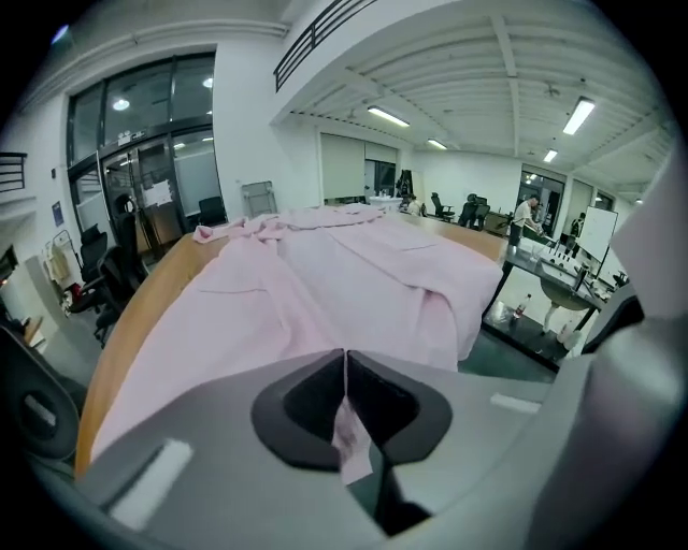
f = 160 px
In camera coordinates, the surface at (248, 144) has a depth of 102 inches.
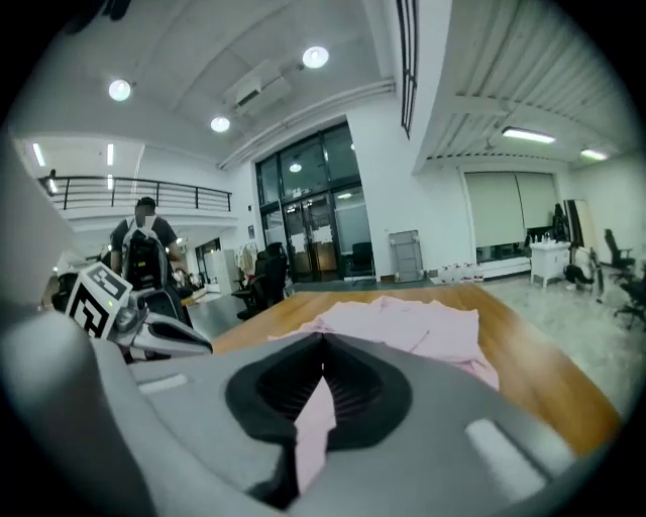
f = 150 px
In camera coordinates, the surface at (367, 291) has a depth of 32 inches.
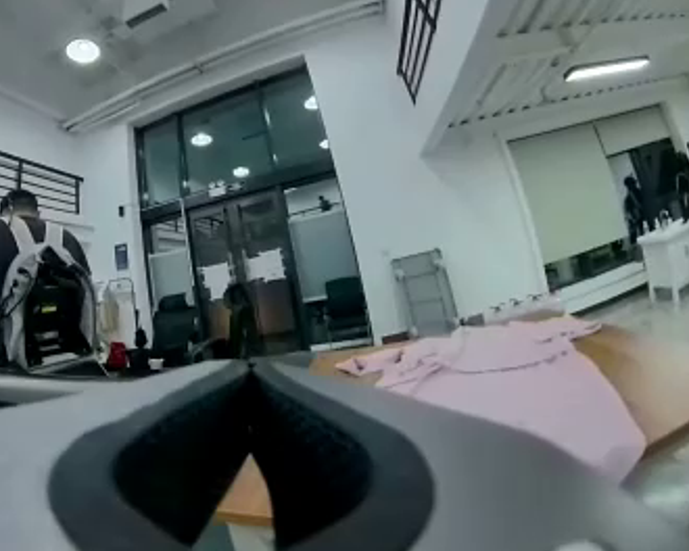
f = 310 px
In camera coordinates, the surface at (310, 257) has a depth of 190 inches.
